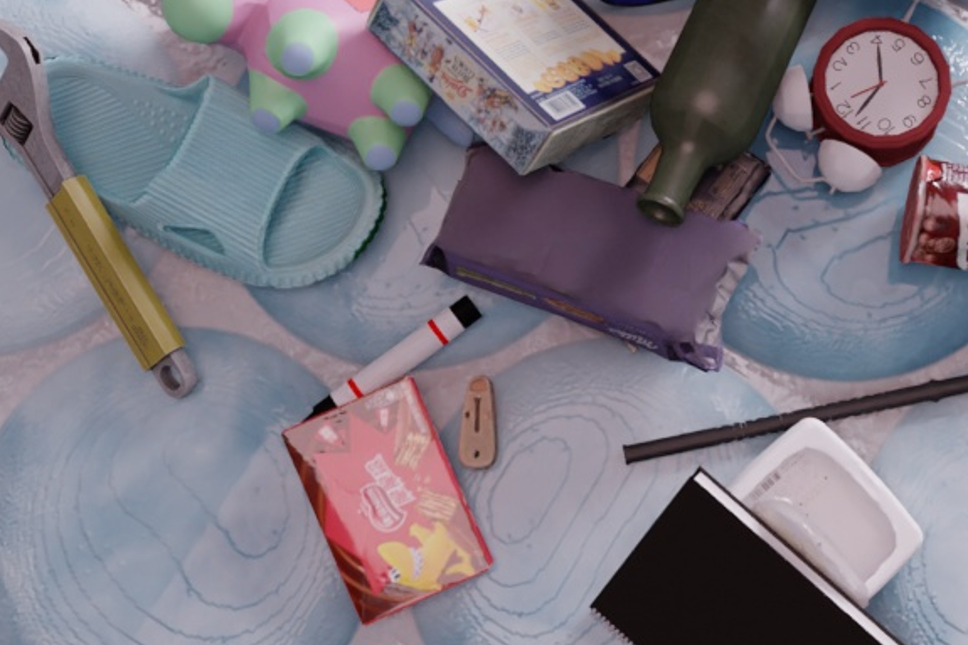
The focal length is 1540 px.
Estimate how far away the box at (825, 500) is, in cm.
91.7
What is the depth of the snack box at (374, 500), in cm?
97.7
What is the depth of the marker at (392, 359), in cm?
100.6
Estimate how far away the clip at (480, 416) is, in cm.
99.2
